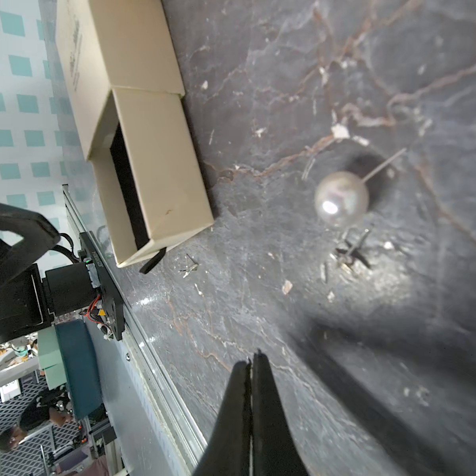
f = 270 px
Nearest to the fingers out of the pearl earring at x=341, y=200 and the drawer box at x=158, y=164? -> the pearl earring
